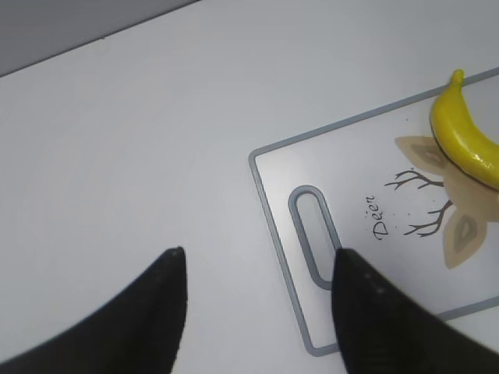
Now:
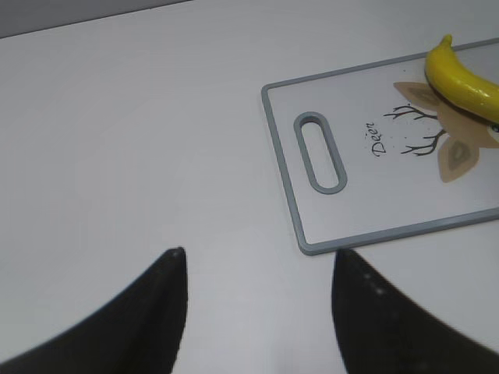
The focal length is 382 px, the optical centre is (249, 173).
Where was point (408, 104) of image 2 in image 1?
[412, 167]
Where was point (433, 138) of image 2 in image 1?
[438, 212]
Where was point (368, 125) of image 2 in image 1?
[368, 199]
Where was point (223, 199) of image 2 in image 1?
[224, 298]
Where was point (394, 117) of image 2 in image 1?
[396, 186]
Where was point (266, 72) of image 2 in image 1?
[251, 128]
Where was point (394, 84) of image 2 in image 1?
[396, 140]
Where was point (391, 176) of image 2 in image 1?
[394, 263]
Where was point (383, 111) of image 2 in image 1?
[385, 178]
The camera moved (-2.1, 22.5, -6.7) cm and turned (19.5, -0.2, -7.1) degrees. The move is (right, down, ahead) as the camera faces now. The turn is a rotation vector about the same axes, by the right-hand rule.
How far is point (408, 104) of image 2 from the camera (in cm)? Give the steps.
In image 1: (412, 167)
Lens distortion: small
Without the rotation = (412, 167) rotated by (-19.5, 0.2, 7.1) degrees = (415, 324)
Parallax in y = 324 - 104 = 220 px
Pixels from centre = 324 - 173 = 151 px
Depth = (focal length * move down - pixels from centre * move ahead) / parallax = (382 * 22.5 - 151 * (-6.7)) / 220 = (8595 - (-1011.7)) / 220 = 9606.7 / 220 = 43.7 cm
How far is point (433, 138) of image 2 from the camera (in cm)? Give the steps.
In image 1: (438, 212)
Lens distortion: small
Without the rotation = (438, 212) rotated by (-19.5, 0.2, 7.1) degrees = (445, 381)
Parallax in y = 381 - 138 = 243 px
Pixels from centre = 381 - 173 = 208 px
Depth = (focal length * move down - pixels from centre * move ahead) / parallax = (382 * 22.5 - 208 * (-6.7)) / 243 = (8595 - (-1393.6)) / 243 = 9988.6 / 243 = 41.1 cm
